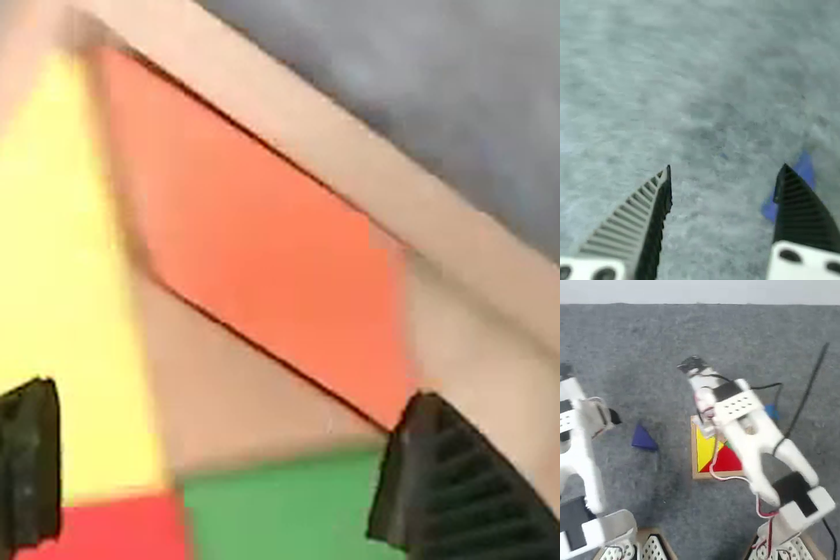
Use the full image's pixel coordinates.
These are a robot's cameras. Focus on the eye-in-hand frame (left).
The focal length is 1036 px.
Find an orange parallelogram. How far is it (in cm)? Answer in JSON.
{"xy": [261, 238], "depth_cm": 15.5}
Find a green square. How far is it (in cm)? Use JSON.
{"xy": [284, 556], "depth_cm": 16.9}
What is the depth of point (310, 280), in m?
0.157
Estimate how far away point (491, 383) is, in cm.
17.1
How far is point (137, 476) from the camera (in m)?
0.165
